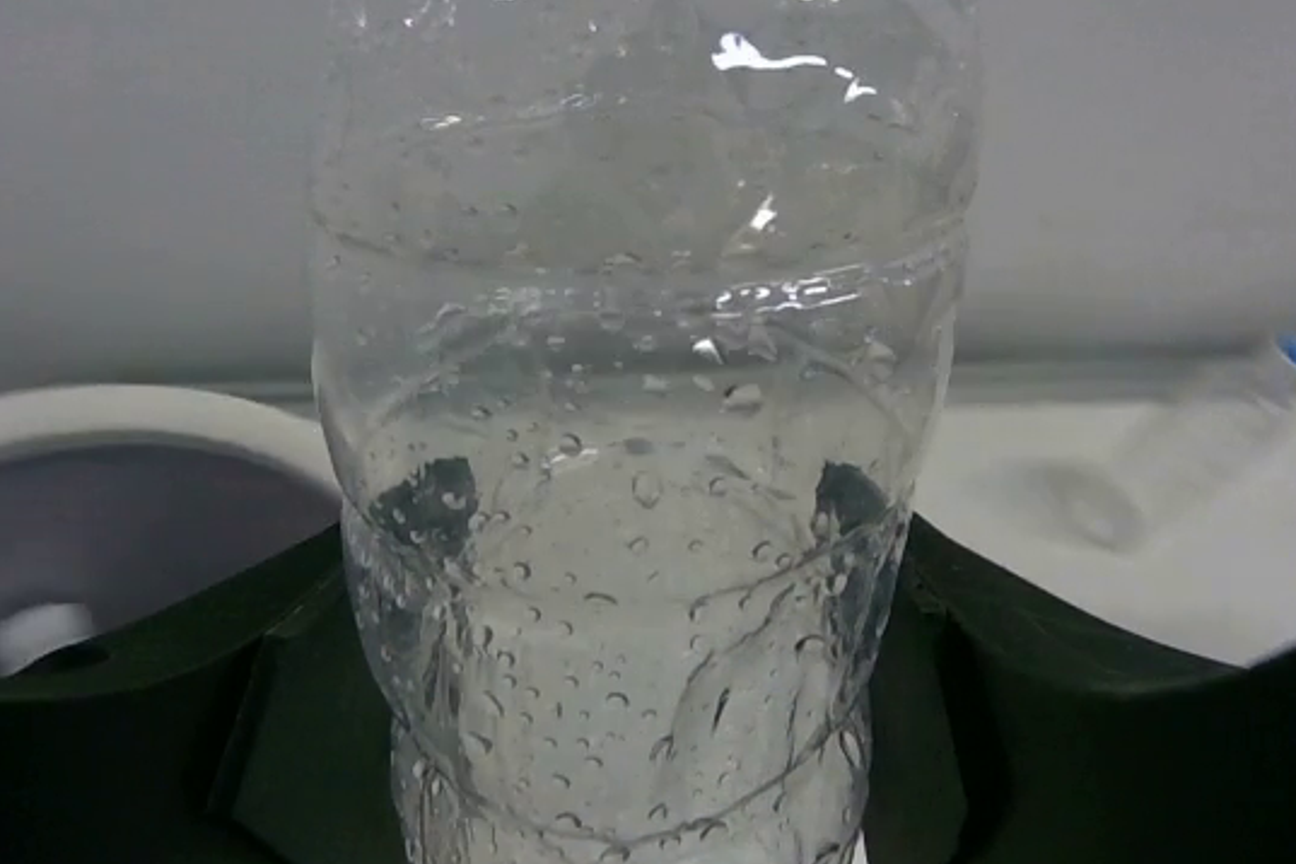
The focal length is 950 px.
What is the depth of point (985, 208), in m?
0.683
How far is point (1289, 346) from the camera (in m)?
0.596
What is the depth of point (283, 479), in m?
0.321
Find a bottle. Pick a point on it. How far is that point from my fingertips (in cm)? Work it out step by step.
Where the fingertips would meet: at (637, 483), depth ~ 14.9 cm
Bottle: at (1193, 447), depth ~ 63.1 cm
Forward = object depth - fingertip depth = 63.1 - 14.9 = 48.2 cm
Right of the fingertips ~ 35.2 cm
Down from the fingertips ~ 3.7 cm
Distance = sqrt(forward**2 + right**2 + down**2) = sqrt(48.2**2 + 35.2**2 + 3.7**2) = 59.8 cm
